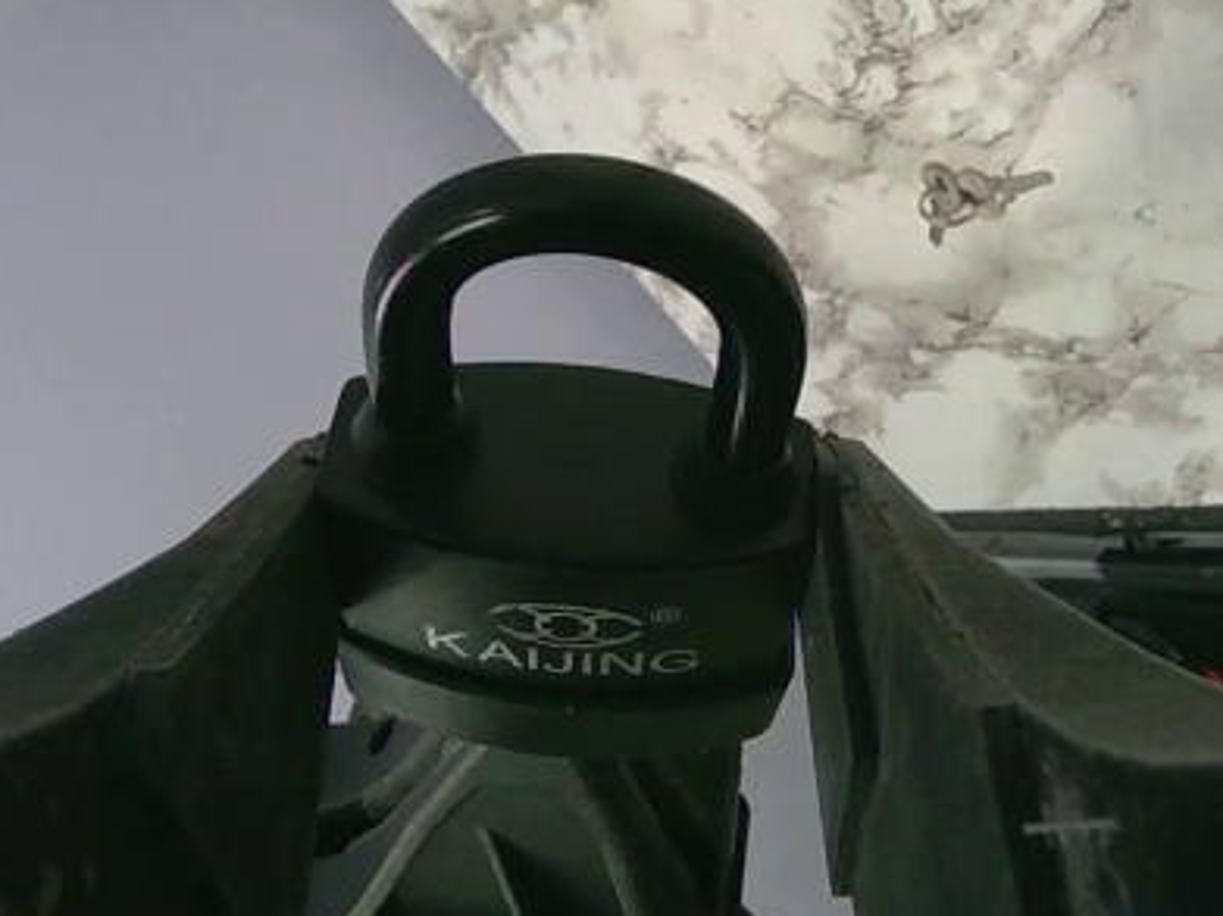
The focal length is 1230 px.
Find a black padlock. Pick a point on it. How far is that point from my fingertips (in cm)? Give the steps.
Where the fingertips would meet: pixel (599, 473), depth ≈ 14.9 cm
Black padlock: pixel (570, 539), depth ≈ 12.3 cm
Ahead = object depth - fingertip depth = 12.3 - 14.9 = -2.6 cm
Right of the fingertips ≈ -0.2 cm
Down from the fingertips ≈ 0.3 cm
Total distance = √(ahead² + right² + down²) = √((-2.6)² + (-0.2)² + 0.3²) = 2.6 cm
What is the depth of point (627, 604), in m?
0.125
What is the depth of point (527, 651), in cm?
13.0
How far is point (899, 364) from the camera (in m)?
0.550
